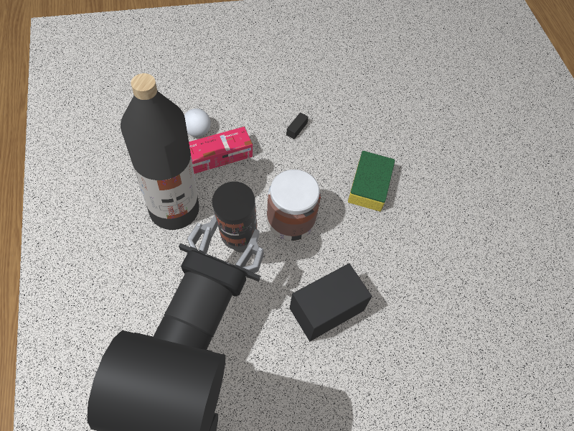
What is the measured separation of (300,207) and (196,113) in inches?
11.61

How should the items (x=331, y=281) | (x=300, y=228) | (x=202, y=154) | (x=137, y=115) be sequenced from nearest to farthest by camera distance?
(x=137, y=115)
(x=331, y=281)
(x=300, y=228)
(x=202, y=154)

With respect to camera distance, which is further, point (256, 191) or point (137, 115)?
point (256, 191)

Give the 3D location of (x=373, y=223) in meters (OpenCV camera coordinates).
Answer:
(0.154, 0.015, 0.936)

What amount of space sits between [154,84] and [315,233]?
39.2cm

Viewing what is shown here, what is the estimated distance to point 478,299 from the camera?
0.877 m

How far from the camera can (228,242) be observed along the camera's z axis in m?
0.779

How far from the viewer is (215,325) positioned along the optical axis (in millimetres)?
713

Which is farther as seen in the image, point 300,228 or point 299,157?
point 299,157

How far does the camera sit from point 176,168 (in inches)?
30.01

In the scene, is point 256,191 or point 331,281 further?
point 256,191

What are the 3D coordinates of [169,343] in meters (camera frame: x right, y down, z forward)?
(-0.115, 0.125, 0.515)

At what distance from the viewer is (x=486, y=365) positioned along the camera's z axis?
82.2 centimetres

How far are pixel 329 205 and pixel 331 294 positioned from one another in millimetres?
209

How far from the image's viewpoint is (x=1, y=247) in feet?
5.834

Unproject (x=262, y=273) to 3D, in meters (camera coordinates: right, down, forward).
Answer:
(-0.040, 0.096, 0.875)

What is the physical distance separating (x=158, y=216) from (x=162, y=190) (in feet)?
0.288

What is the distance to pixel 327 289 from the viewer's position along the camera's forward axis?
2.611ft

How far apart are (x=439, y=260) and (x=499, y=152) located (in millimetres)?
282

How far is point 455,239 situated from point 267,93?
46.9 cm

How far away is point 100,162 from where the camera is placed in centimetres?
96.4

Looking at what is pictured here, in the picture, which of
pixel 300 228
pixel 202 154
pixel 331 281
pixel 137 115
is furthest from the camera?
pixel 202 154

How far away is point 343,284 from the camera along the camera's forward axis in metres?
0.801
